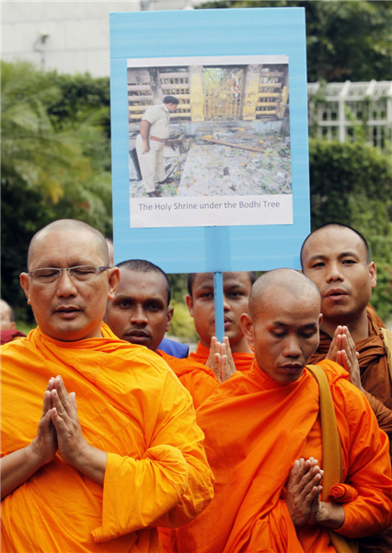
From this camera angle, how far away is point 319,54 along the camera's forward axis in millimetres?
25016

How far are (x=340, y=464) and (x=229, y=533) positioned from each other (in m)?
0.56

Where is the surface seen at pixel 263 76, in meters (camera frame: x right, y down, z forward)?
(0.41, -1.20, 3.79)

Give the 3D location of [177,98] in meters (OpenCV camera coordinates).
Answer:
(-0.11, -1.08, 3.79)

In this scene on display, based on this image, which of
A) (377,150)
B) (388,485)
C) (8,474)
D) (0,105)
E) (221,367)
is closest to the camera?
(8,474)

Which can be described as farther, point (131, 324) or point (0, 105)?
point (0, 105)

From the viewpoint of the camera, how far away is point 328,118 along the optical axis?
20547 mm

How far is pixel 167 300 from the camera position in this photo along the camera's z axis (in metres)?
3.66

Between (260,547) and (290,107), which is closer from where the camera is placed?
(260,547)

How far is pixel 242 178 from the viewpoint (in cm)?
376

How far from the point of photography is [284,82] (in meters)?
3.79

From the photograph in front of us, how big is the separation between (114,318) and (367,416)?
4.86 feet

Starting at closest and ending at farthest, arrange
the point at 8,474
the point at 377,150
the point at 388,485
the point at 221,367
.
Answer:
the point at 8,474, the point at 388,485, the point at 221,367, the point at 377,150

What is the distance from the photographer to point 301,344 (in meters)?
2.71

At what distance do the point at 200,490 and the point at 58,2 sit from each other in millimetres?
19534

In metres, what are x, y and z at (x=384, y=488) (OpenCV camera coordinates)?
(0.80, 0.90, 2.68)

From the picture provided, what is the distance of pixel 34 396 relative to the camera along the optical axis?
2.38 metres

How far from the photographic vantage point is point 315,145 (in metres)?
18.7

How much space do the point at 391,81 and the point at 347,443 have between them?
21856mm

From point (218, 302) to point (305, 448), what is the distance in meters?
1.17

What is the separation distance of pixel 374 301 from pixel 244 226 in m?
13.6

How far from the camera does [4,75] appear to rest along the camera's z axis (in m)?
13.3

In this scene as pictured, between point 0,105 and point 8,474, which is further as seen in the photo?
point 0,105
